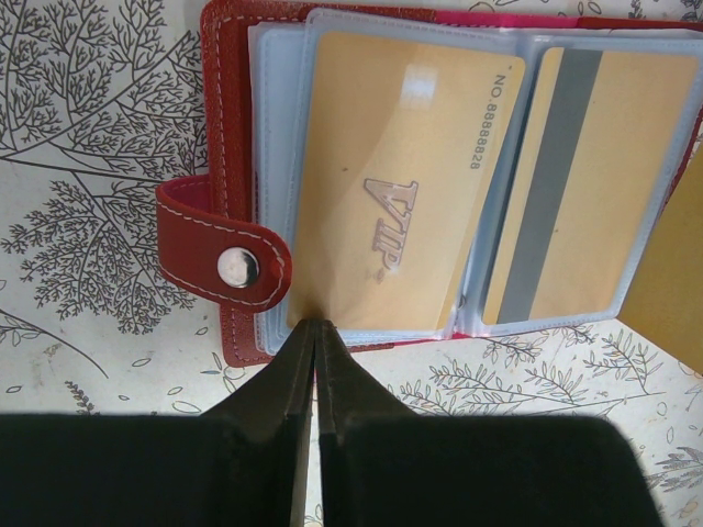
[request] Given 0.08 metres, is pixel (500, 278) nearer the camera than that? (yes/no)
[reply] No.
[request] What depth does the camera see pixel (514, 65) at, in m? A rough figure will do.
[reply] 0.12 metres.
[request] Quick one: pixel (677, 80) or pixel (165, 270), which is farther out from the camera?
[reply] Pixel (677, 80).
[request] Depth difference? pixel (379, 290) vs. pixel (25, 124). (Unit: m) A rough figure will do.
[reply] 0.04 metres.
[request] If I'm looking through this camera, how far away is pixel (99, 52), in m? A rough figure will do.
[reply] 0.11 metres.
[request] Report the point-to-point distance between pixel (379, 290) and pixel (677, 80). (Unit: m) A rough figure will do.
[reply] 0.11 metres.
